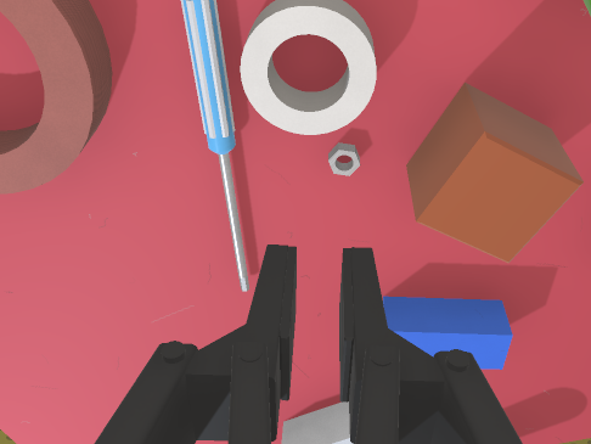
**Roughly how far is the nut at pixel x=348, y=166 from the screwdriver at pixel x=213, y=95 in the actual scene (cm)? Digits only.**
6.9

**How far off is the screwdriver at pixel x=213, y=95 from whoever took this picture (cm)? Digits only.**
24.6

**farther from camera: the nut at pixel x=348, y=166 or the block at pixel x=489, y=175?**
nut

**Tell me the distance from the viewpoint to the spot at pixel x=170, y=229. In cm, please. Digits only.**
30.6

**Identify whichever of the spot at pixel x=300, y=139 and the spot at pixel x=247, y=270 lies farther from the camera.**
spot at pixel x=247, y=270

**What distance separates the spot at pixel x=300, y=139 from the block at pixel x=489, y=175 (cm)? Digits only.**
8.8

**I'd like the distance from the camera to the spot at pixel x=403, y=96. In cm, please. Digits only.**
25.4

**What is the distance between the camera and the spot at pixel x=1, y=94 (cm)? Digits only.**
26.7

